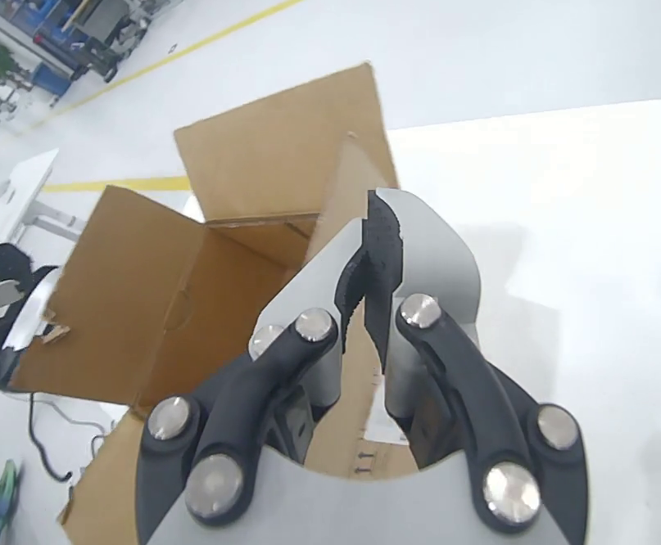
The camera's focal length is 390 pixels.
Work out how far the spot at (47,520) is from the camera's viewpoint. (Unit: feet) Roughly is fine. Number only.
6
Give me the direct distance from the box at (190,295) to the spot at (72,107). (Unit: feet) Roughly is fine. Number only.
17
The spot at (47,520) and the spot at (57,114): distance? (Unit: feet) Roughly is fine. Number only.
15
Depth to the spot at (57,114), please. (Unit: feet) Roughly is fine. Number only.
15
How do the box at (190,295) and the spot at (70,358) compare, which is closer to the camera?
spot at (70,358)
